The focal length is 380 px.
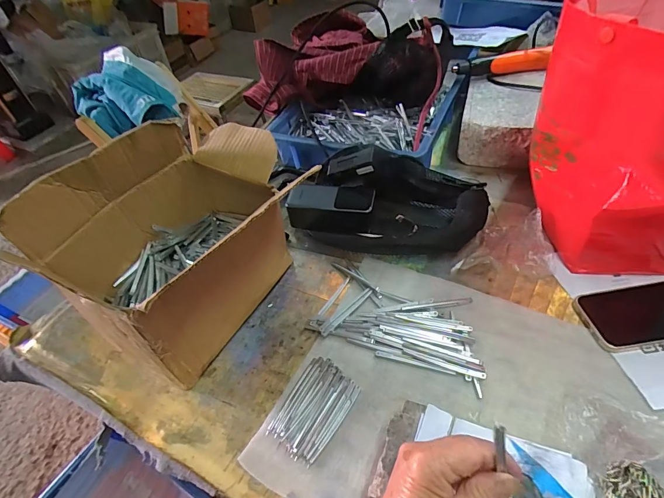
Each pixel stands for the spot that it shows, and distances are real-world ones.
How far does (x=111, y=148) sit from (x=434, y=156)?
505 mm

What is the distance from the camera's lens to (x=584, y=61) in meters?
0.360

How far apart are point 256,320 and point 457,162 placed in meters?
0.430

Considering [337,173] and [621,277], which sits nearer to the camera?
[621,277]

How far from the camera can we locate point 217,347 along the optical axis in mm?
440

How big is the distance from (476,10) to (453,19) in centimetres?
4.7

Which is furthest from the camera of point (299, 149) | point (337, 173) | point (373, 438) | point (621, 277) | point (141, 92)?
point (141, 92)

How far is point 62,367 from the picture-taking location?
1.532ft

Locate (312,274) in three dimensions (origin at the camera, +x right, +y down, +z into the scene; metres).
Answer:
(-0.028, 0.036, 0.541)

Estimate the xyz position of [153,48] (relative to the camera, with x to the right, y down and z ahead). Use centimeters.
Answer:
(-79.3, -88.9, 169.7)

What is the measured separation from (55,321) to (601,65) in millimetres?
704

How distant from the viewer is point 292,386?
0.427 metres

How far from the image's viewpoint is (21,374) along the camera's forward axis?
498 millimetres

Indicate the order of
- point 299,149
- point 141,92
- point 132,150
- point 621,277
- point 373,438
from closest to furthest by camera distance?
point 373,438, point 132,150, point 621,277, point 299,149, point 141,92

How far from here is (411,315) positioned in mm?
461

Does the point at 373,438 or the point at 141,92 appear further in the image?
the point at 141,92

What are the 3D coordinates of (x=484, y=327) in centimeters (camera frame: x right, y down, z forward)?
(17.8, 9.2, 44.6)

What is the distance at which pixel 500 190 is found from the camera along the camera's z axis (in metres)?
0.598

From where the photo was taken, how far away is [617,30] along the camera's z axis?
12.48 inches

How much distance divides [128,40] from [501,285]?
5.972 ft

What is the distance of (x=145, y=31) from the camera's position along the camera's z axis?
168.3 centimetres

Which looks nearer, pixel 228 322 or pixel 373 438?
pixel 373 438

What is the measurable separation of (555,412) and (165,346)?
0.390m
